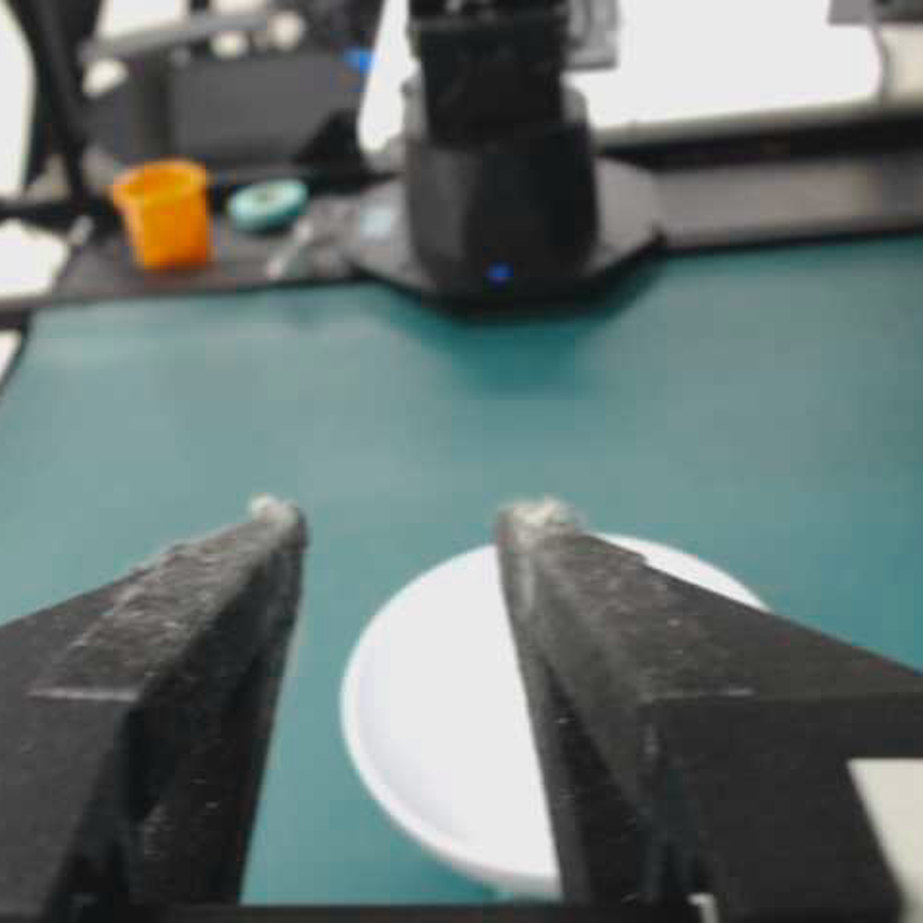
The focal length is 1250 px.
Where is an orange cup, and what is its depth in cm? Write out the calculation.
Pixel: (164, 210)
Edge pixels: (121, 218), (211, 212)
Size in the image = √((211 − 121)² + (218 − 212)²) = 90 px
Actual size ≈ 6.1 cm
Distance = focal length × actual size / size in the image = 1250 × 6.1 / 90 = 84.7 cm
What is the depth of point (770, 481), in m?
0.61
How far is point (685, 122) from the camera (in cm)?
94.0
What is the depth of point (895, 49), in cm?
102.0
